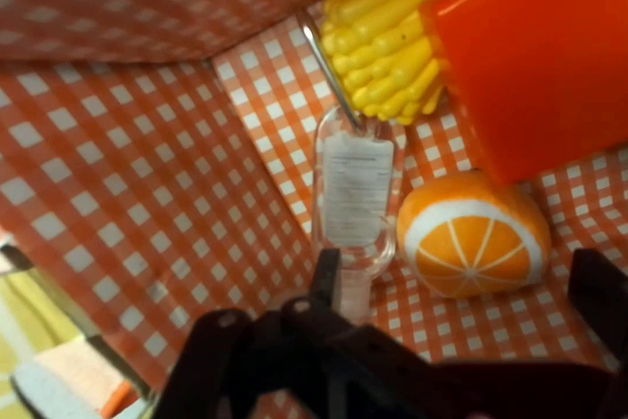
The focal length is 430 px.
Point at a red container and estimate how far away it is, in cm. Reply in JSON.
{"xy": [554, 82], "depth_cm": 12.8}
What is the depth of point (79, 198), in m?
0.118
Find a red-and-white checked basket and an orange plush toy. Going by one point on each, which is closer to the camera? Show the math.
Red-and-white checked basket: at (112, 174), depth ≈ 12.8 cm
Orange plush toy: at (472, 244), depth ≈ 16.1 cm
Depths: 12.8 < 16.1
Closer to the camera: red-and-white checked basket
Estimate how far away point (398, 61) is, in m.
0.142
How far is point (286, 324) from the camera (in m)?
0.111
